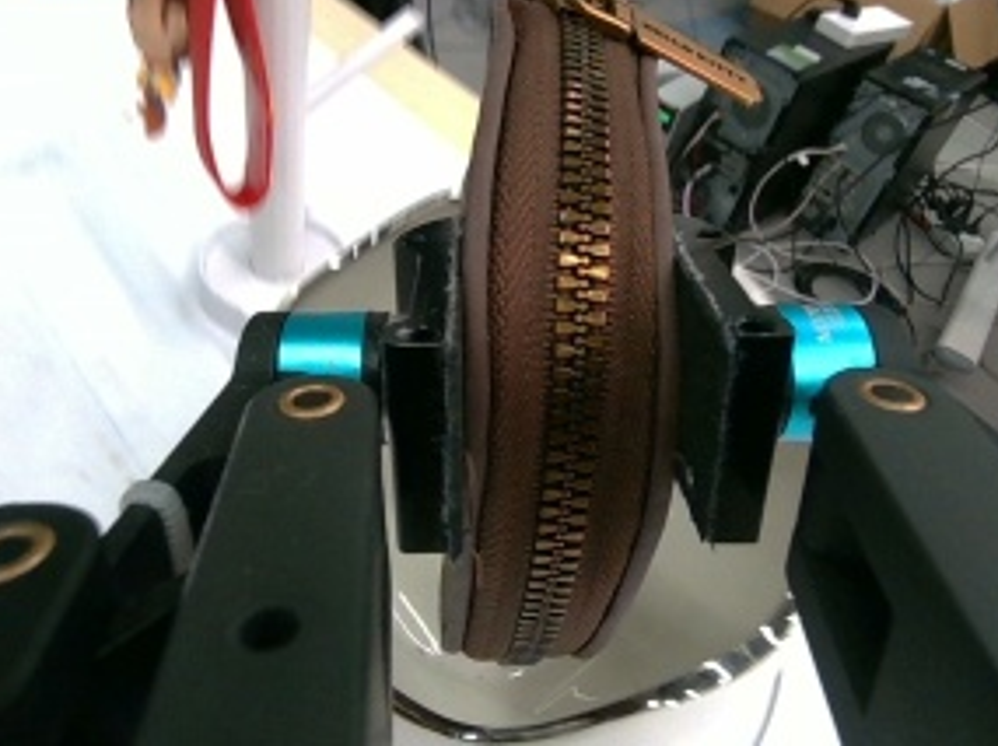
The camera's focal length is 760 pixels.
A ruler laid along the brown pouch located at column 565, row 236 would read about 9.1 cm.
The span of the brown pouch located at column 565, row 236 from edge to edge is 2.6 cm.
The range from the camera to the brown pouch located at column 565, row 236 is 9.6 cm.
